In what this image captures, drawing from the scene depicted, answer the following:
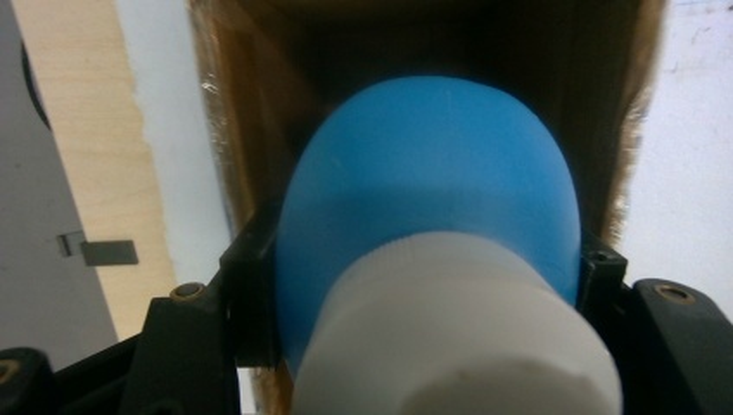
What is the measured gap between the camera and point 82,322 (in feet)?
3.64

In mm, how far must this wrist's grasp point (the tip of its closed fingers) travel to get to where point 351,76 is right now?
156

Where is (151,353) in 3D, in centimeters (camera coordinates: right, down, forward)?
(-3.8, 2.6, 6.5)

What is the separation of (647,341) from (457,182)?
1.90 inches

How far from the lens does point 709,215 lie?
0.845 ft

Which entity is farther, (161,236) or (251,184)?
(161,236)

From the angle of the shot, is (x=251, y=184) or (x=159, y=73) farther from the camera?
(x=159, y=73)

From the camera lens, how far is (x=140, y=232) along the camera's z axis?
0.30 m

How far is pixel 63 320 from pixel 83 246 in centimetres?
109.1

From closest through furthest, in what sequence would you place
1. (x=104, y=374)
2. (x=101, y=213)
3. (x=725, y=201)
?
(x=104, y=374)
(x=725, y=201)
(x=101, y=213)

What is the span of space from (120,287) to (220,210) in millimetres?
125

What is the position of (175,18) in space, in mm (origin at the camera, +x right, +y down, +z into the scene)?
(-125, -124, 244)

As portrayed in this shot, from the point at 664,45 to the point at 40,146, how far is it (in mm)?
1258

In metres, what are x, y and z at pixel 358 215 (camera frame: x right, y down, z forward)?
(-0.002, 0.002, 0.080)

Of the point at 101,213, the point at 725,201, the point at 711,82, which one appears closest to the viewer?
the point at 711,82

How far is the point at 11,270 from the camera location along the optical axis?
1.07m

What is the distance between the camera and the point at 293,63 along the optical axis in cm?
15.3

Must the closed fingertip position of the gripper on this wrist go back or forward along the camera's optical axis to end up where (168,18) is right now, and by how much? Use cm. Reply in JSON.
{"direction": "forward", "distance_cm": 13.1}

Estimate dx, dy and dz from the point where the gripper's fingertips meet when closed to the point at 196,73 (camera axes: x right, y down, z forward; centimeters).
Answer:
(-12.5, -9.9, 14.0)

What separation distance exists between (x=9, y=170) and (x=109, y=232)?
1.00 metres

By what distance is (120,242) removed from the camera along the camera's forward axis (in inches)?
11.97

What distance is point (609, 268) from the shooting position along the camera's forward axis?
0.284 feet

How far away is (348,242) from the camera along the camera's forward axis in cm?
8.0

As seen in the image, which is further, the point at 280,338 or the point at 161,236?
the point at 161,236

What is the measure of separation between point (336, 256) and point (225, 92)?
0.152ft

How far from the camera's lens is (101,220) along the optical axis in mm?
299

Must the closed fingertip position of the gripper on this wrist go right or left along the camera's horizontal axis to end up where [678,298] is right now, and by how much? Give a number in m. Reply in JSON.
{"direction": "right", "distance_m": 0.056}
